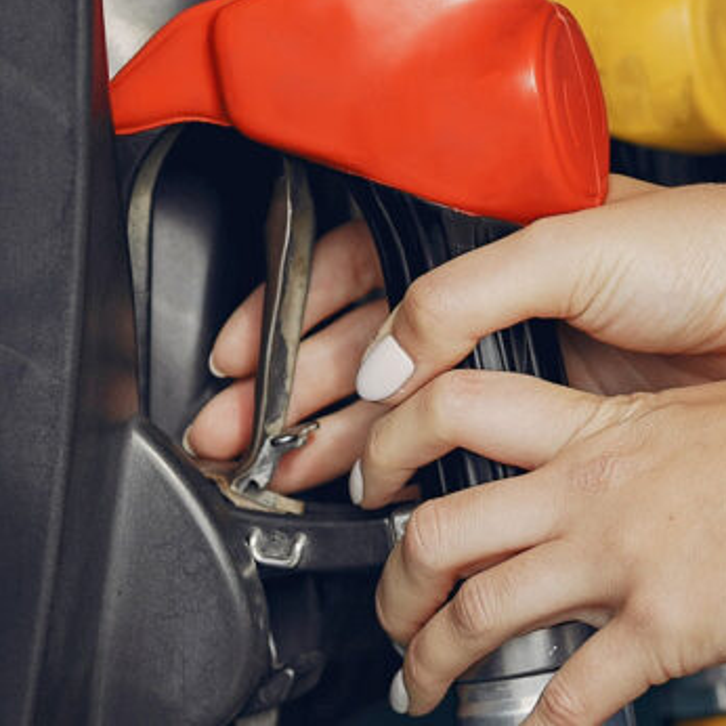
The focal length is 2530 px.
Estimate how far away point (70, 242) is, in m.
0.697
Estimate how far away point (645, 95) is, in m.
0.801
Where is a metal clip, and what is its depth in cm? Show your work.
Pixel: (278, 343)
Endpoints: (261, 506), (299, 162)
Span in the image = sqrt((299 - 261)^2 + (506 - 162)^2) = 346 px
True span ≈ 10.5 cm
Depth = focal length * true span / span in the image = 2530 * 10.5 / 346 = 76.8 cm
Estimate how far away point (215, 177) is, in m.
0.788
